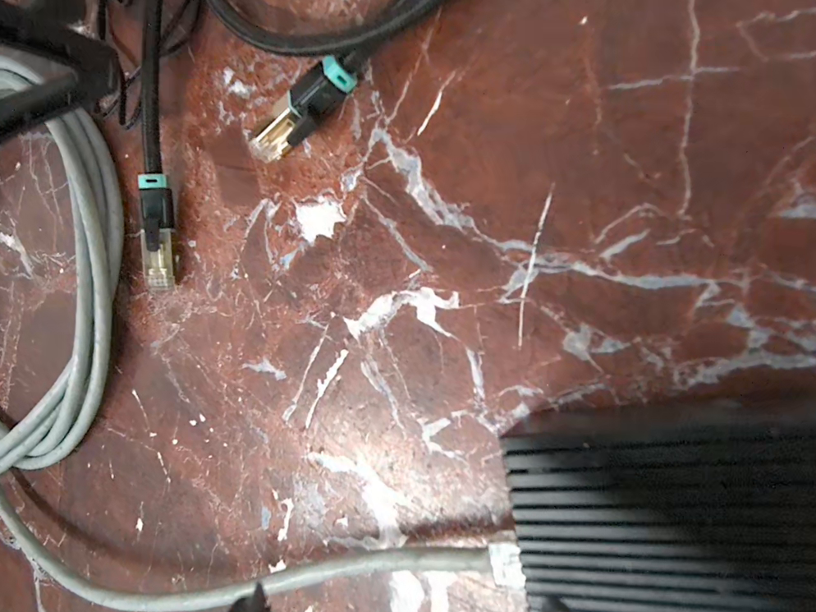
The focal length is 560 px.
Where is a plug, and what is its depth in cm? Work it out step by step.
Pixel: (326, 85)
Edges: (256, 156), (343, 66)
Apparent size = √((343 - 256)² + (156 - 66)²) = 125 px
Physical size ≈ 4.4 cm
Distance from the camera = focal length × physical size / apparent size = 560 × 4.4 / 125 = 19.7 cm
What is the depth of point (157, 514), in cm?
24.3
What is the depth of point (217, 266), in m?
0.223
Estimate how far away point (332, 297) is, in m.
0.193
